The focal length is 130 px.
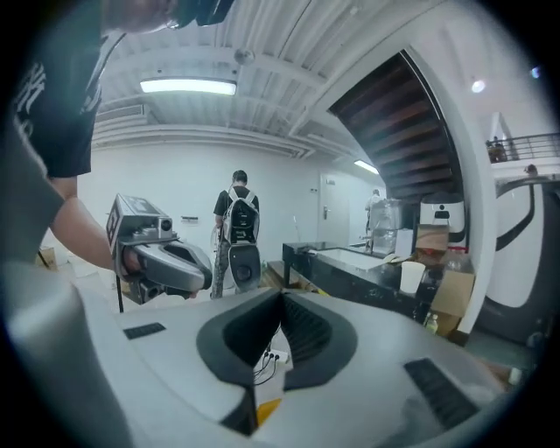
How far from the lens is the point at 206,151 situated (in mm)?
2134

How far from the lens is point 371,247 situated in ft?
2.598

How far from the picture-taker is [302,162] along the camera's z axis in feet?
9.429

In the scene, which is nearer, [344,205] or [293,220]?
[293,220]

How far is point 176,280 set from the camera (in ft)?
0.385

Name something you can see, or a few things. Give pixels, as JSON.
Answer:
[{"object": "backpack", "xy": [238, 232]}]

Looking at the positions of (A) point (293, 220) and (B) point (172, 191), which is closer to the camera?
(B) point (172, 191)

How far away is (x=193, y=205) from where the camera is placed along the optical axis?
6.842 ft

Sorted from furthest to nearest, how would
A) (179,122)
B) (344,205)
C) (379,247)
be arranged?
1. (344,205)
2. (179,122)
3. (379,247)

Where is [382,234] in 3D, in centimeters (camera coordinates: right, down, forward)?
(136.6, 17.1, 151.3)

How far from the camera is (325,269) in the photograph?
1.925 ft

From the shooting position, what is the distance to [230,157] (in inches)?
90.61

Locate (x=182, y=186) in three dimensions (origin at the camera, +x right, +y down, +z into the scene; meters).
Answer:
(-1.754, -0.632, 2.003)

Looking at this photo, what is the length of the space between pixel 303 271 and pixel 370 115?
2.147m

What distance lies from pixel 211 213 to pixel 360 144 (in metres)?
2.781

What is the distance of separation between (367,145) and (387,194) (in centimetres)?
114.7

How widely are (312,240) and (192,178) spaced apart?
2774 mm

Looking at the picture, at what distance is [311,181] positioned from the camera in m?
2.971
